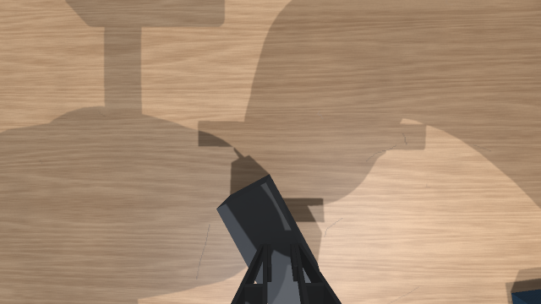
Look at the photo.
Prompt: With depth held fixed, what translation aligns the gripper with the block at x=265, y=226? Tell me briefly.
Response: Approximately 0.7 cm left and 1.1 cm up.

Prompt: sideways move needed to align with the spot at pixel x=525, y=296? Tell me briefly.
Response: 14.2 cm right to line up with the spot at pixel x=525, y=296.

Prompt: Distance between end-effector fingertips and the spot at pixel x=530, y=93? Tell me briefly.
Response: It's 17.0 cm.

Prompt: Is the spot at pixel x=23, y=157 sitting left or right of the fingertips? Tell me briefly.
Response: Going by the photo, left.

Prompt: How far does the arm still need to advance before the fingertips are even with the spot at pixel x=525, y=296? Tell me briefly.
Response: Approx. 1.5 cm.

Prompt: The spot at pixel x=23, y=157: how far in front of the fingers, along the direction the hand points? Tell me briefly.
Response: Looks like 5.8 cm.

